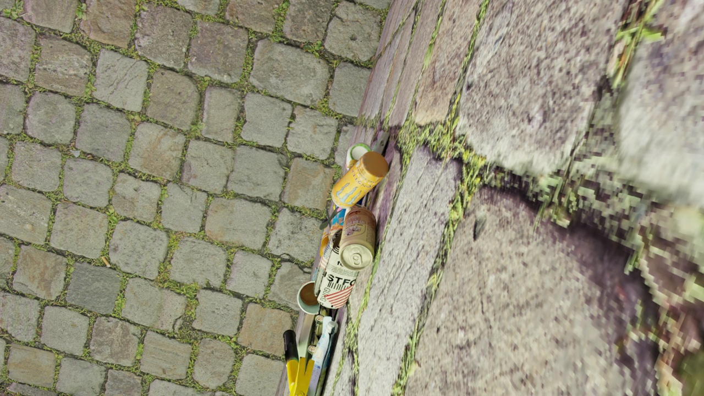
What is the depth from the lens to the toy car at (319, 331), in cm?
114.9
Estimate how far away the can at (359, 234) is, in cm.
86.1
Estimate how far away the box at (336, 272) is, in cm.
100.1
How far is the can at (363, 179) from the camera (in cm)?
99.9
